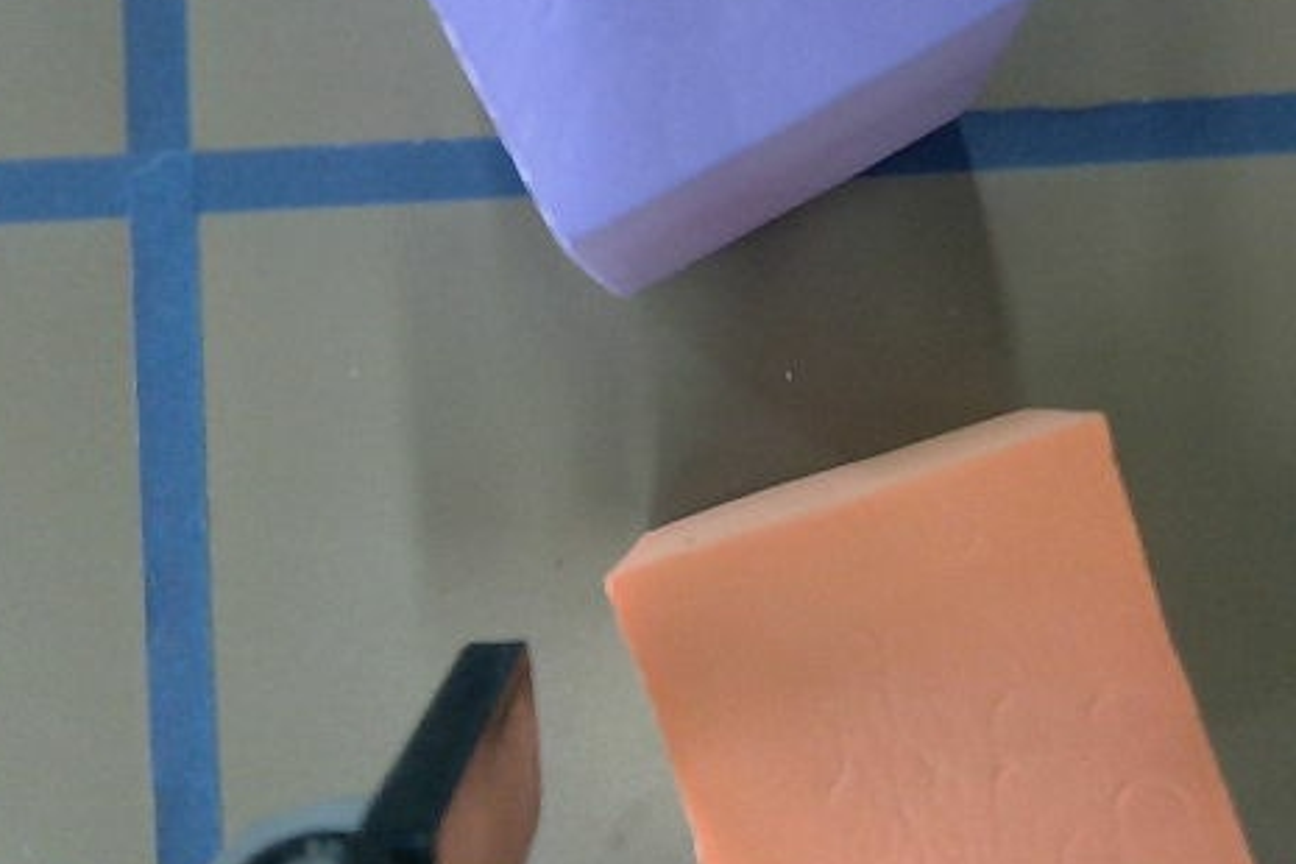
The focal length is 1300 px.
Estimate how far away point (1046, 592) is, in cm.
14.6
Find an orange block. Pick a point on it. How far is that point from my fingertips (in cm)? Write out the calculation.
Where the fingertips would meet: at (924, 671), depth ≈ 15.9 cm
Orange block: at (960, 806), depth ≈ 14.5 cm
Forward = object depth - fingertip depth = 14.5 - 15.9 = -1.4 cm
Right of the fingertips ≈ 0.3 cm
Down from the fingertips ≈ 1.2 cm
Distance = sqrt(forward^2 + right^2 + down^2) = sqrt((-1.4)^2 + 0.3^2 + 1.2^2) = 1.9 cm
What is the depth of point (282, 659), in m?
0.201
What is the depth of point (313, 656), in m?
0.201
